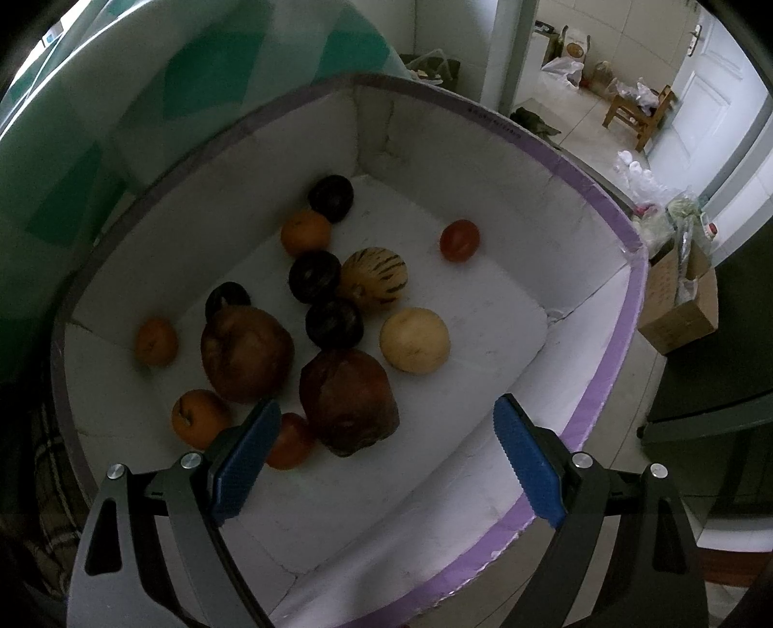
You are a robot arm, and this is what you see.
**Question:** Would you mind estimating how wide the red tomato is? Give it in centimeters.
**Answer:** 3.3 centimeters

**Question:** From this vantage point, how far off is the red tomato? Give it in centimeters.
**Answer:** 22.0 centimeters

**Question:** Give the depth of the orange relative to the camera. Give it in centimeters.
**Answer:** 18.7 centimeters

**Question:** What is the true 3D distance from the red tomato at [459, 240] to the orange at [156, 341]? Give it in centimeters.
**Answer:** 25.8 centimeters

